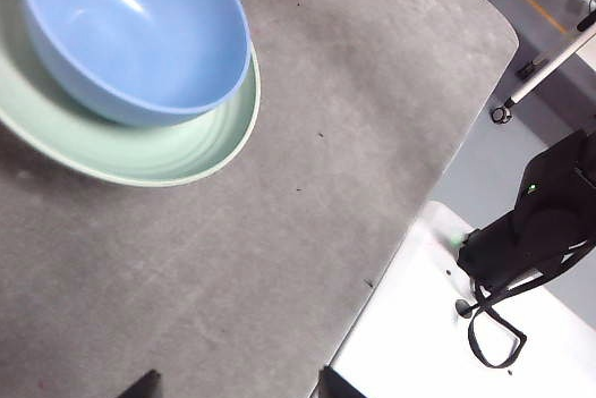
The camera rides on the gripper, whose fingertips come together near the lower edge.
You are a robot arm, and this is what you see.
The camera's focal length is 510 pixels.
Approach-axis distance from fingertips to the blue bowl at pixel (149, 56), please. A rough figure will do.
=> 0.34 m ahead.
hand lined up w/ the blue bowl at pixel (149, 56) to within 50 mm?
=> no
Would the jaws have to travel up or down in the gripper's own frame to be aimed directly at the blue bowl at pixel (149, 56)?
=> Move up.
